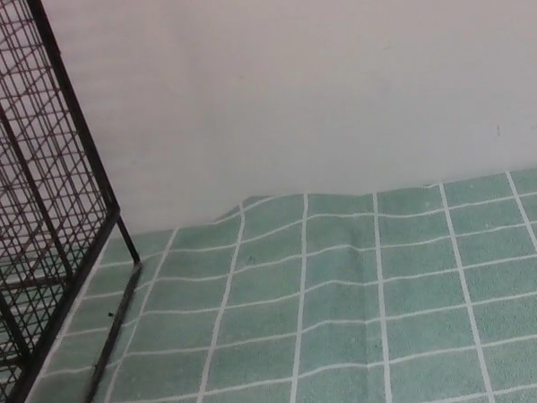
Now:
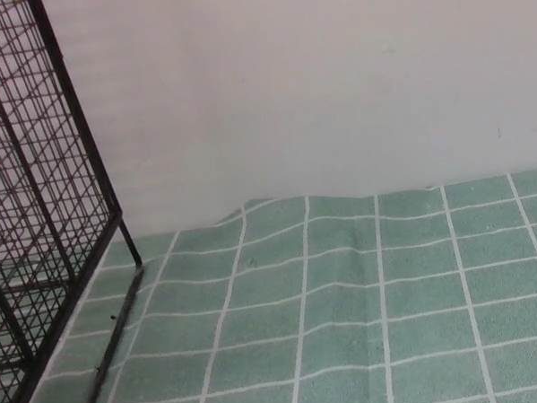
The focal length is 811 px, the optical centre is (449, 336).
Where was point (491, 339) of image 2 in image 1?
[490, 338]
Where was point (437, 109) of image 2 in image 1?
[436, 106]
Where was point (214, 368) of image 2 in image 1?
[212, 366]
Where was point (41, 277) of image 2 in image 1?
[38, 274]
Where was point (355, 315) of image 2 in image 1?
[353, 313]
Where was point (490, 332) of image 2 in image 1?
[489, 330]
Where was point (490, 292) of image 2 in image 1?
[489, 290]
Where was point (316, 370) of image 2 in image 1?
[315, 368]
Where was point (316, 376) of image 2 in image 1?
[315, 374]
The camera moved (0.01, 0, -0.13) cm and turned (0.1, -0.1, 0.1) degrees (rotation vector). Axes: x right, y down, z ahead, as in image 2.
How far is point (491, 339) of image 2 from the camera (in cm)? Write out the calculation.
In image 1: (490, 338)
Lens distortion: small
With the camera's turn undone = (490, 338) rotated by (-0.1, 0.1, -0.1) degrees = (491, 339)
Parallax in x = 491 - 491 = 0 px, too small to triangulate
Depth by eye ≈ 43.2 cm
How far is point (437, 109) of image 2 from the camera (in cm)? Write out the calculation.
In image 1: (436, 106)
Lens distortion: small
With the camera's turn undone = (436, 106) rotated by (-0.1, 0.1, -0.1) degrees = (437, 108)
Parallax in y = 108 - 109 = -1 px, too small to triangulate
Depth by eye ≈ 56.7 cm
